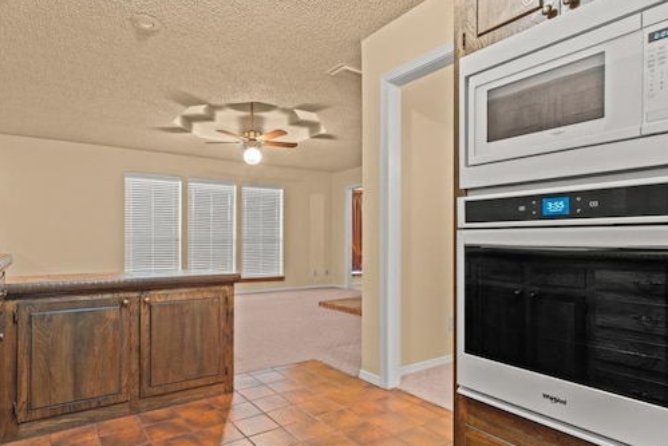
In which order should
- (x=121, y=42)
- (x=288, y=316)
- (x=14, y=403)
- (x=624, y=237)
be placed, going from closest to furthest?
(x=624, y=237)
(x=14, y=403)
(x=121, y=42)
(x=288, y=316)

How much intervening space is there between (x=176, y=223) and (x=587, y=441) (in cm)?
743

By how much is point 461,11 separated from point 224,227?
23.4 ft

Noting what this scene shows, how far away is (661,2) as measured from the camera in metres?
1.15

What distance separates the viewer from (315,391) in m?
2.96

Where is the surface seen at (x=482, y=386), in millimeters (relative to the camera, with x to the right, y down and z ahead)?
(527, 583, 1554)

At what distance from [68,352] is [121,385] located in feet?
1.15

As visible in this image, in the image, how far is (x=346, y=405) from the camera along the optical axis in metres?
2.74

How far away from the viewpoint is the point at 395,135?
321cm

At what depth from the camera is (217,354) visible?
2.80 meters

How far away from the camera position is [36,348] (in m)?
2.18

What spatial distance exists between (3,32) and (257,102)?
239cm

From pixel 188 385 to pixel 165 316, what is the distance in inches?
18.6

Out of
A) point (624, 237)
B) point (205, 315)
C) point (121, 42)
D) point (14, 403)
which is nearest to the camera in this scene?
point (624, 237)

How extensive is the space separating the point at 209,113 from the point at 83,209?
10.1 feet

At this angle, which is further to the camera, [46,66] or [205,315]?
[46,66]

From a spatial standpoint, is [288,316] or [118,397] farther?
[288,316]

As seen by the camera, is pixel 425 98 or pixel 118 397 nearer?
pixel 118 397

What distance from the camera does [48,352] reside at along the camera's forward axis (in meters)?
2.21

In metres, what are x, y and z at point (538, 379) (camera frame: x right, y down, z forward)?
(0.65, 0.50, 1.39)

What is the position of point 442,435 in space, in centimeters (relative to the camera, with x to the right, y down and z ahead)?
(58, 114, 233)

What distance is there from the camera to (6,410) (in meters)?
2.08

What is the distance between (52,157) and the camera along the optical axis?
662cm
